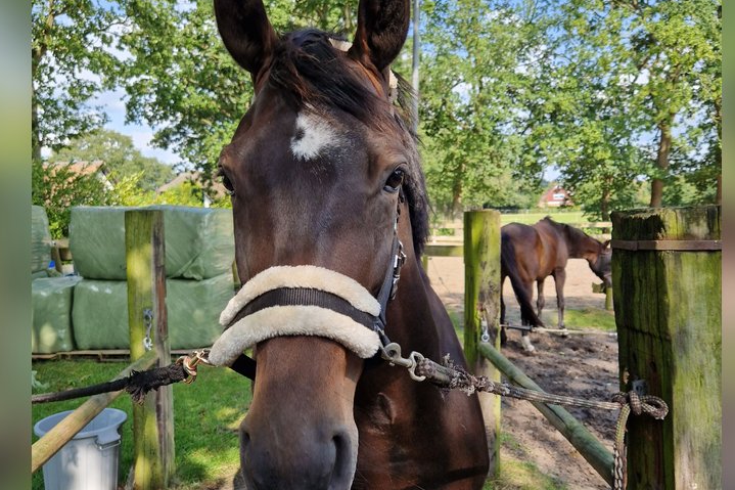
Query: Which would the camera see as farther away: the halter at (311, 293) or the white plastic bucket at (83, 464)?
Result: The white plastic bucket
